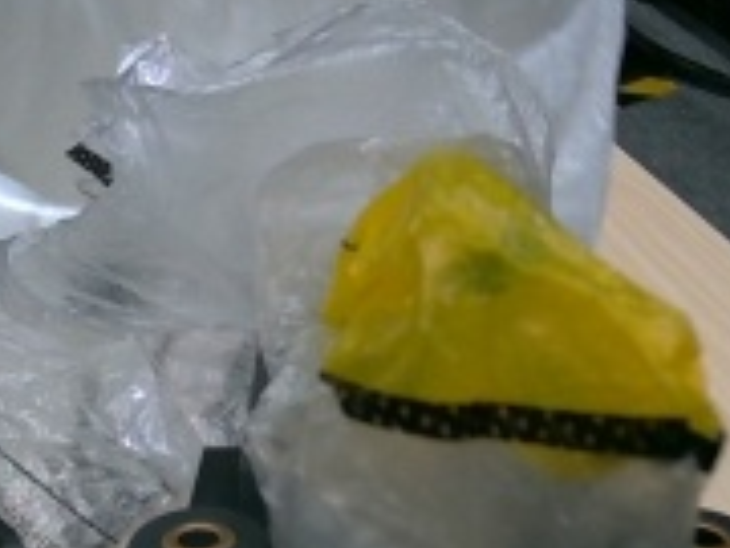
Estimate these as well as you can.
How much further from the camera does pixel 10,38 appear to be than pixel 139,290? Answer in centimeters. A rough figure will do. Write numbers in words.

Eighteen centimetres.

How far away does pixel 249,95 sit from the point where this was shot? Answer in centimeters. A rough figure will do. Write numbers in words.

Fourteen centimetres.

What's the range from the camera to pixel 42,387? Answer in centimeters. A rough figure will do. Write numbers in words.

Thirteen centimetres.

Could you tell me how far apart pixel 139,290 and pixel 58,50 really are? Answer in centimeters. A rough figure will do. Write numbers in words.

Twenty-three centimetres.

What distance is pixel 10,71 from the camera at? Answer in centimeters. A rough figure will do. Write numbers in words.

Thirty-three centimetres.

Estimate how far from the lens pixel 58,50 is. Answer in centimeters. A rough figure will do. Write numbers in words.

Thirty-three centimetres.

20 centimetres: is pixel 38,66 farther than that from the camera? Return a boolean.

True

